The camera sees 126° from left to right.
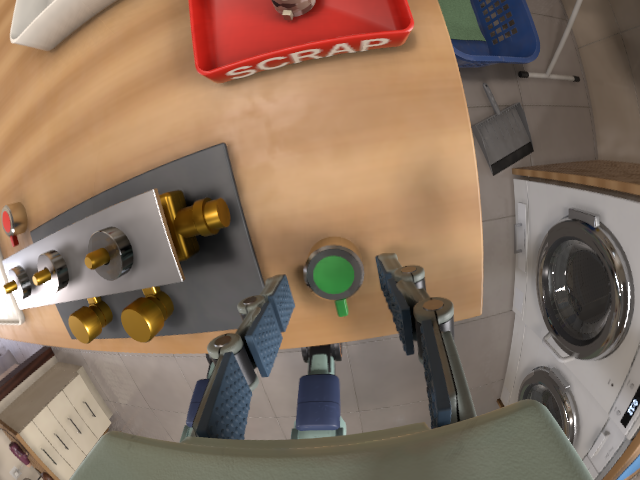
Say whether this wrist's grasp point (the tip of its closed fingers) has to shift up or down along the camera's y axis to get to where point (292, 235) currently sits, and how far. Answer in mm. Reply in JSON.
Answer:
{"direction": "up", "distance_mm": 36}

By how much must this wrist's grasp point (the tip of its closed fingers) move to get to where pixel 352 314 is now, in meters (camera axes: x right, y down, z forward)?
(0.019, 0.029, 0.066)

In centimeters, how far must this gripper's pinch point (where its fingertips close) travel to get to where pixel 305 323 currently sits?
8.3

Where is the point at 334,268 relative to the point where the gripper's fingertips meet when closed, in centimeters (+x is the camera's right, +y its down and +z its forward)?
(0.2, -1.3, 2.8)

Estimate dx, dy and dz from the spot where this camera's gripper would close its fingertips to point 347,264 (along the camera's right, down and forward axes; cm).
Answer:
(1.1, -1.6, 2.7)

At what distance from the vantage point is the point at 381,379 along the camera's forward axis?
1.260 metres

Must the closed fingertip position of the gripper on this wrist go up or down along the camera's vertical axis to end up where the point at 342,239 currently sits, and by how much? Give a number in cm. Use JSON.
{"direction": "up", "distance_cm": 3.3}

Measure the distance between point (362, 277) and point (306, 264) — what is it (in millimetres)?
39

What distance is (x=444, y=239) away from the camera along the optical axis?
212mm

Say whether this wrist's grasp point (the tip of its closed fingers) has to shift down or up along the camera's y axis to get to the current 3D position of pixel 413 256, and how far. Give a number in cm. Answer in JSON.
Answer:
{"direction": "up", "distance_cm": 2.0}

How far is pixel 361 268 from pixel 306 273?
0.124ft

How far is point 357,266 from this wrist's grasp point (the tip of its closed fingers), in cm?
3.6

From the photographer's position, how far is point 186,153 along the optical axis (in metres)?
0.207

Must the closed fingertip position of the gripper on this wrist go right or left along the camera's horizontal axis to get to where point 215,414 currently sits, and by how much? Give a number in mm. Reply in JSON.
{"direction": "left", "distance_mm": 40}

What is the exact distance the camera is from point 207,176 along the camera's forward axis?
0.203m

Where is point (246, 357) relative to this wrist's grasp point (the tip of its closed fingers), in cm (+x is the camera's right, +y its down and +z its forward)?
(-3.9, 1.8, -5.1)

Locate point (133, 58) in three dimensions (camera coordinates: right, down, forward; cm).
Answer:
(-16.7, -16.2, 18.6)

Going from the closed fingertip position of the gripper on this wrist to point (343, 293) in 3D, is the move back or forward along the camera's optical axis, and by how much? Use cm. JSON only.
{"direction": "forward", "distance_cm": 3.3}

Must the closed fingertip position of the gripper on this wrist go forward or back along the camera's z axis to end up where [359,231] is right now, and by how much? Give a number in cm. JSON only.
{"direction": "forward", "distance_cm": 4.7}

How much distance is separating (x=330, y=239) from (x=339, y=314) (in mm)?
55
